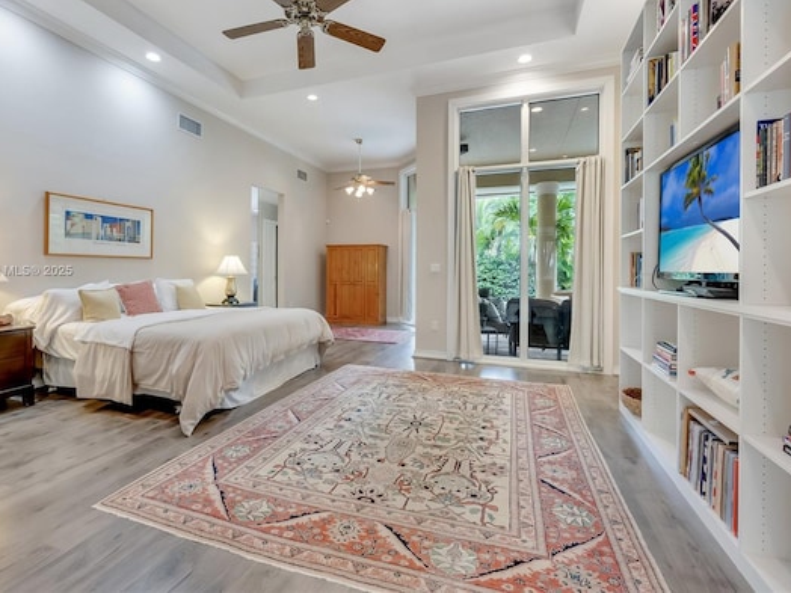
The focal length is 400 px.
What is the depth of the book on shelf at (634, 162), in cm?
296.5
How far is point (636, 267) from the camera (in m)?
2.976
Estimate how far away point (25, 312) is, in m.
3.363
